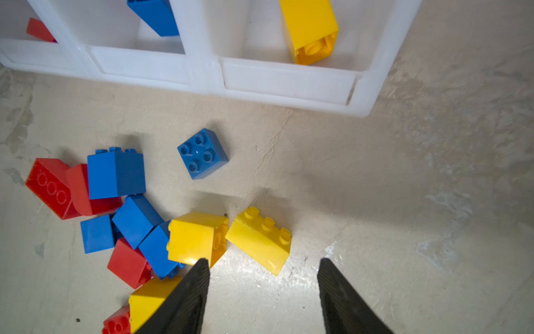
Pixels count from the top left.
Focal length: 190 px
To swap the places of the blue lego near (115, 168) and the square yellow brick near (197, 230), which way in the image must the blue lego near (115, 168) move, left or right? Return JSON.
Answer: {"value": "right"}
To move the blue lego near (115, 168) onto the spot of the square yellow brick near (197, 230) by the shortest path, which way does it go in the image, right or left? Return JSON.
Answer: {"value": "right"}
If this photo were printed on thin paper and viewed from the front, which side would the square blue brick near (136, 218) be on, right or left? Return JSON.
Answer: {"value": "left"}
